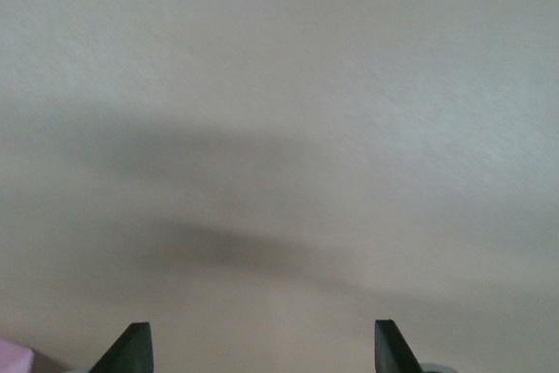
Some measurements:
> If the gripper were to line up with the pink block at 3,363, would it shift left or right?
left
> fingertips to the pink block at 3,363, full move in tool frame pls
left: 20.5cm, down: 8.6cm, forward: 11.3cm
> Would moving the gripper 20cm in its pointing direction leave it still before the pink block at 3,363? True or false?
false
